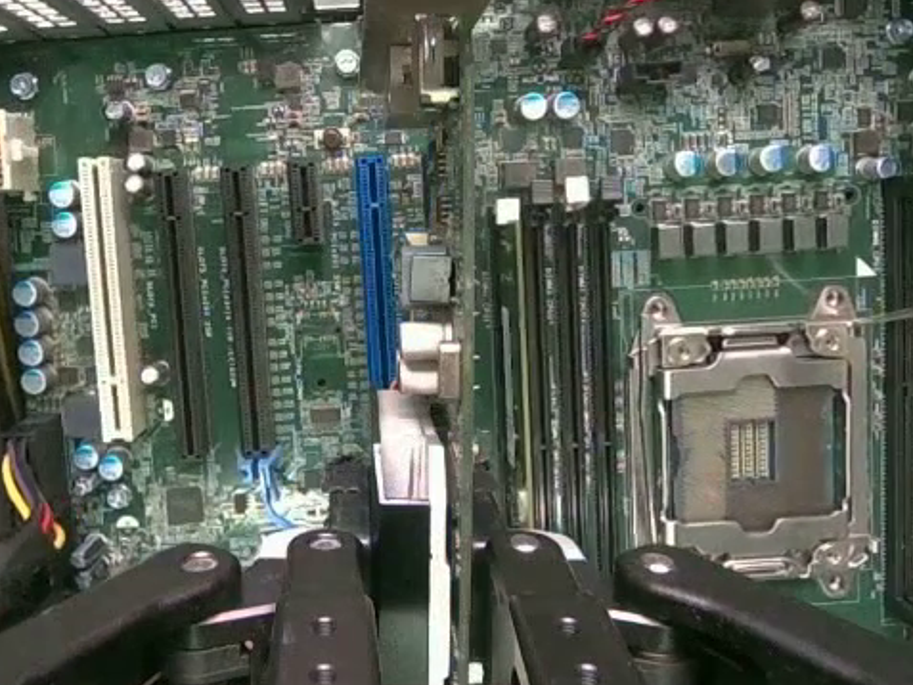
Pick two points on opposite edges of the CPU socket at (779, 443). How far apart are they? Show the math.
True size ≈ 6.9 cm
Opposite edges: (656, 450), (868, 439)
Size in pixels = √((868 − 656)² + (450 − 439)²) = 212 px
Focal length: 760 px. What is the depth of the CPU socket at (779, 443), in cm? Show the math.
Depth = focal length × true size / size in pixels = 760 × 6.9 / 212 = 24.7 cm
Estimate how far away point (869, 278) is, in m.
0.235
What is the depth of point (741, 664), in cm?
9.1
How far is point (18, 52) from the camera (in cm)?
23.0
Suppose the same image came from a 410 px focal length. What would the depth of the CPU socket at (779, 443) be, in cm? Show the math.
Depth = focal length × true size / size in pixels = 410 × 6.9 / 212 = 13.3 cm
